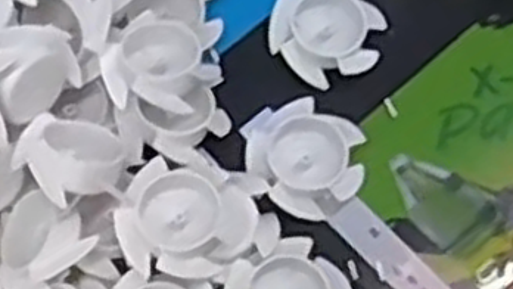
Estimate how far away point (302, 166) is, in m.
0.356
